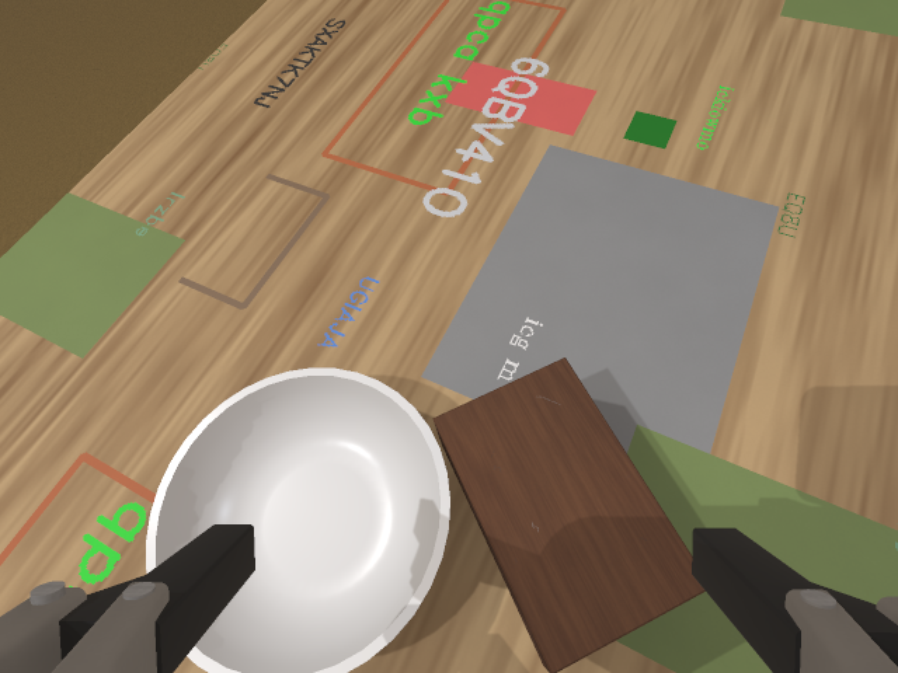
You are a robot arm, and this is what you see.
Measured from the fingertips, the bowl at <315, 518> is 8.6 cm away.
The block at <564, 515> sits 4.6 cm from the gripper's fingertips.
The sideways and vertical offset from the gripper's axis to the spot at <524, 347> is 2.2 cm right and 3.6 cm up.
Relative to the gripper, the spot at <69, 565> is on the left.
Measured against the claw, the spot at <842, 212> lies right.
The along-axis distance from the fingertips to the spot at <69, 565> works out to 6.3 cm.
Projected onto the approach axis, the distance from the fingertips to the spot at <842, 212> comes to 12.5 cm.
